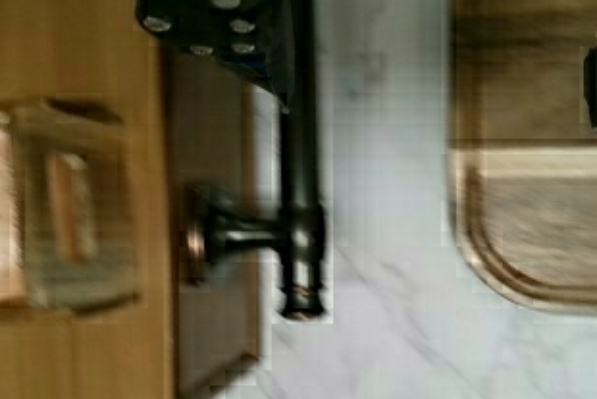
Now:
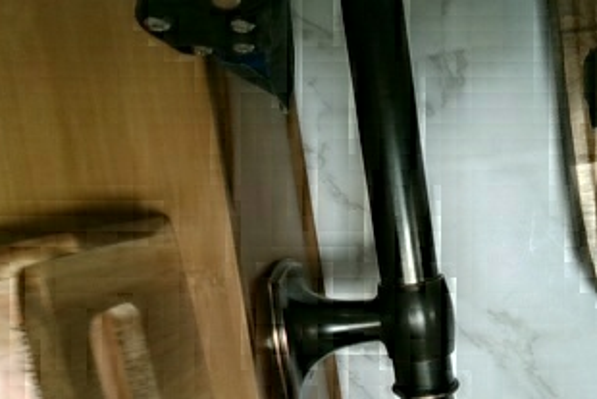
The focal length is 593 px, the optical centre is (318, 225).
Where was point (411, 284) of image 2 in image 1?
[298, 206]
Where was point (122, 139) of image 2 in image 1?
[99, 62]
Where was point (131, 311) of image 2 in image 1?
[81, 164]
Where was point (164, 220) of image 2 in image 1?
[119, 120]
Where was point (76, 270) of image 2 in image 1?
[47, 119]
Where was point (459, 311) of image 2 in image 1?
[358, 260]
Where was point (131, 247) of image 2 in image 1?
[89, 125]
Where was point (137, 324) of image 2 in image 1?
[85, 175]
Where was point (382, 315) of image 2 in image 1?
[278, 231]
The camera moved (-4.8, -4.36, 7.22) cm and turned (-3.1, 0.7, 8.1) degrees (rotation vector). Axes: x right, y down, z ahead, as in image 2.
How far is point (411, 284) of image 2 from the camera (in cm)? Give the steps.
Same point in image 1: (298, 206)
Lens distortion: small
With the camera's turn undone = (298, 206) rotated by (3.1, -0.7, -8.1) degrees = (286, 177)
Shift in x = 286 - 411 = -125 px
Pixels from centre = 286 - 318 = -32 px
Depth = (focal length * move right - pixels from centre * move ahead) / shift = (593 * (-4.8) - (-32) * 7.22) / (-125) = (-2846.4 - (-231.04)) / (-125) = -2615.36 / (-125) = 20.9 cm
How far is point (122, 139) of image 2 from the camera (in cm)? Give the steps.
Same point in image 1: (99, 62)
Lens distortion: small
With the camera's turn undone = (99, 62) rotated by (3.1, -0.7, -8.1) degrees = (64, 60)
Shift in y = 60 - 139 = -79 px
Pixels from centre = 60 - 225 = -165 px
Depth = (focal length * move down - pixels from centre * move ahead) / shift = (593 * (-4.36) - (-165) * 7.22) / (-79) = (-2585.48 - (-1191.3)) / (-79) = -1394.18 / (-79) = 17.6 cm
